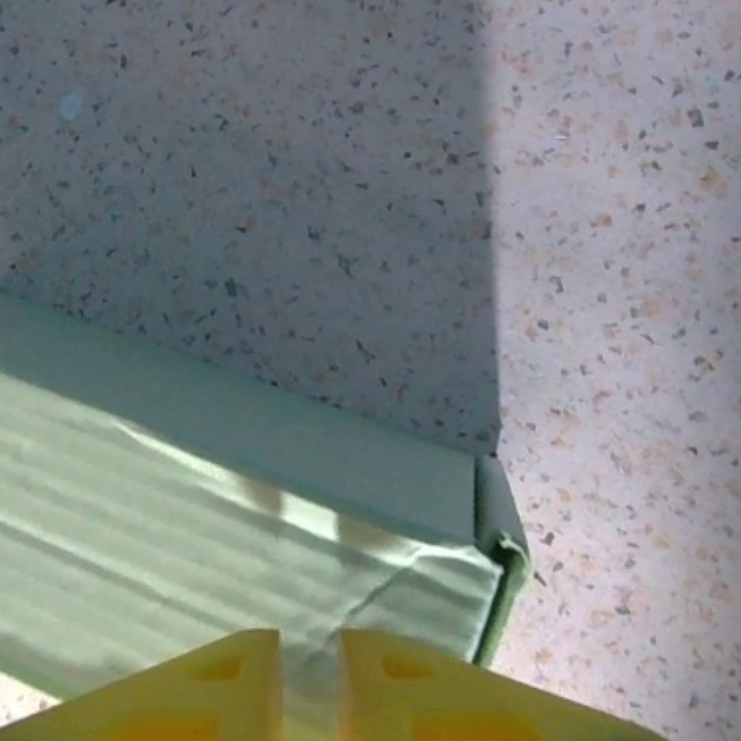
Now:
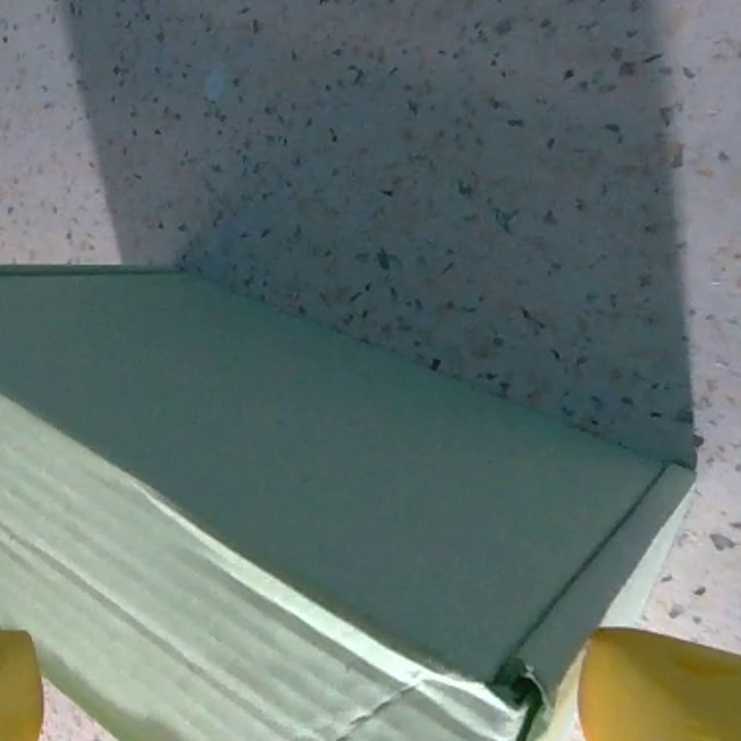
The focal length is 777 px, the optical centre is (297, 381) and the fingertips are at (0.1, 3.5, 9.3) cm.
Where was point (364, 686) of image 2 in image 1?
[359, 578]
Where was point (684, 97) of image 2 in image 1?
[493, 187]
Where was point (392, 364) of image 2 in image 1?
[238, 380]
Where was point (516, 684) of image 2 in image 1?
[492, 553]
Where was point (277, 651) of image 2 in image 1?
[271, 563]
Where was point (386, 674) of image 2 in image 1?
[381, 561]
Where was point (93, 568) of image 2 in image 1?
[46, 518]
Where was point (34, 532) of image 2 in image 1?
out of view
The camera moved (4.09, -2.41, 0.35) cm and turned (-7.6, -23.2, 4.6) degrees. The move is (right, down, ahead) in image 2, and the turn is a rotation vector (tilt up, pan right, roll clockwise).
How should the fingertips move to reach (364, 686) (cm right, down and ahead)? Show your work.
Same point in image 1: (359, 578)
Lens distortion: small
With the camera's turn undone = (359, 578) rotated by (7.6, 23.2, -4.6) degrees = (714, 468)
Parallax in x = 714 - 364 = 350 px
Pixels from centre = 714 - 297 = 417 px
Depth = (focal length · move right - pixels from centre · move ahead) / parallax = (777 · 4.09 - 417 · 0.35) / 350 = (3177.93 - 145.95) / 350 = 3031.98 / 350 = 8.7 cm
Right of the camera = (x - centre x) · depth / focal length = (364 - 297) · 8.7 / 777 = 0.8 cm
Down from the camera = (y - centre y) · depth / focal length = (686 - 381) · 8.7 / 777 = 3.4 cm
Offset = (right, down, depth) - fingertips = (0.8, 3.4, 8.7) - (0.1, 3.5, 9.3) = (0.7, -0.1, -0.6) cm
Is that point where the fingertips would close? yes
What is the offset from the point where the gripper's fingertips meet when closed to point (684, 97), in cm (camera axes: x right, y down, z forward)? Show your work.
Same point in image 1: (493, 187)
Lens distortion: small
With the camera's turn undone = (493, 187) rotated by (7.6, 23.2, -4.6) degrees = (885, -20)
Parallax in x = 885 - 684 = 201 px
Pixels from centre = 885 - 297 = 588 px
Depth = (focal length · move right - pixels from centre · move ahead) / parallax = (777 · 4.09 - 588 · 0.35) / 201 = (3177.93 - 205.8) / 201 = 2972.13 / 201 = 14.8 cm
Right of the camera ≈ 7.5 cm
Down from the camera ≈ -5.5 cm
Offset = (right, down, depth) - fingertips = (7.5, -5.5, 14.8) - (0.1, 3.5, 9.3) = (7.4, -9.0, 5.5) cm
Is that point where the fingertips would close? no
